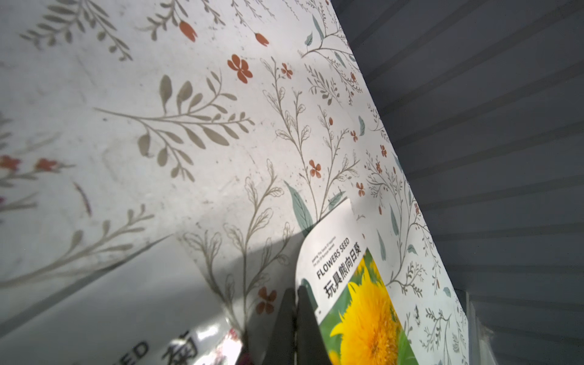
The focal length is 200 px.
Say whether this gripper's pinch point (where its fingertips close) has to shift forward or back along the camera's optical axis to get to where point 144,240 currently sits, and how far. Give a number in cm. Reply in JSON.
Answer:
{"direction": "back", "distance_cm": 2.2}

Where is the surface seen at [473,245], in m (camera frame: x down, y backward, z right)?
(0.094, -0.328, 0.292)

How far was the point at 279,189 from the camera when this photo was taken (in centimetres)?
12.4

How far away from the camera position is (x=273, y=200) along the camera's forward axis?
0.119 metres

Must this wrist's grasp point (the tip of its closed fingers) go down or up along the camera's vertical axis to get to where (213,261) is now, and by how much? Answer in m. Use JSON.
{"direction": "up", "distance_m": 0.019}

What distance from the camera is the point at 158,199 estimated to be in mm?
80

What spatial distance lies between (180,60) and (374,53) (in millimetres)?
315

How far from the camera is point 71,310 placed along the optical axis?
58 millimetres

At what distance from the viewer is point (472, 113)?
275 millimetres

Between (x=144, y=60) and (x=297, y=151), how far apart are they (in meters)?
0.093

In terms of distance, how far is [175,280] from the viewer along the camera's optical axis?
77 mm

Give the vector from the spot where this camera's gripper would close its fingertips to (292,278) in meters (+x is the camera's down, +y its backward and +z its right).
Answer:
(-0.001, -0.018, 0.000)

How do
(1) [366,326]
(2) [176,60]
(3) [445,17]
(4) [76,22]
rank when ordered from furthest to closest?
(3) [445,17]
(1) [366,326]
(2) [176,60]
(4) [76,22]

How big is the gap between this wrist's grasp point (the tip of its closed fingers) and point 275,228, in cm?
3.4

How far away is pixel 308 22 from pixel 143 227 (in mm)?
226

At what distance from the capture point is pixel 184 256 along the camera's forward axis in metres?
0.081

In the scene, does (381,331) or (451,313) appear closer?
(381,331)

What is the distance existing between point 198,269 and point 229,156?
0.051m

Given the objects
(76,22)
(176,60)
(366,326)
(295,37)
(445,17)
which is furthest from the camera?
(445,17)

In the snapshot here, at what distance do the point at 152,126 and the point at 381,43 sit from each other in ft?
1.137

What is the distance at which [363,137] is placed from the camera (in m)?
0.228

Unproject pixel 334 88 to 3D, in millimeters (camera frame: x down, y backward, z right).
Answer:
(-90, -211, 44)

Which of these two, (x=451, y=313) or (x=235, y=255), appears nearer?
(x=235, y=255)

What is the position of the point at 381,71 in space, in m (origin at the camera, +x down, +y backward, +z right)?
(-0.165, -0.323, 0.142)

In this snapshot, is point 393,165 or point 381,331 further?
point 393,165

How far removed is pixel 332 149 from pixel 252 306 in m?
0.127

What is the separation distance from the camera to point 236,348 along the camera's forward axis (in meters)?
0.085
